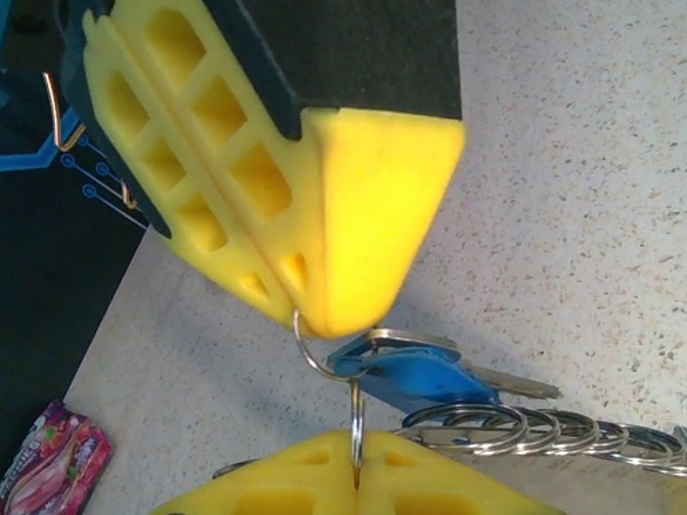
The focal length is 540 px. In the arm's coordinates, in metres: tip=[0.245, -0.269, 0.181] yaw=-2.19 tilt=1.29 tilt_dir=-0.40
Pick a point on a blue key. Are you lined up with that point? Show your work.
Blue key: at (395, 375)
Spot straight below the gripper: below the image
Offset right in the image: about 0.009 m
Offset up in the image: about 0.014 m
Image right, in the arm's axes = (cos(yaw), sin(yaw)) = (cos(-2.19), sin(-2.19)) = (-0.580, -0.814)
Image up, in the arm's axes = (-sin(yaw), cos(yaw)) = (0.814, -0.580)
Move = offset right * image right + offset up * image up = 0.009 * (-0.580, -0.814) + 0.014 * (0.814, -0.580) = (0.006, -0.015) m
Target = tip + move = (0.245, -0.269) + (0.006, -0.015) = (0.251, -0.284) m
Distance to move = sqrt(0.006^2 + (-0.015)^2) = 0.016 m
Lined up (within 0.02 m)? 0.016 < 0.02, so yes
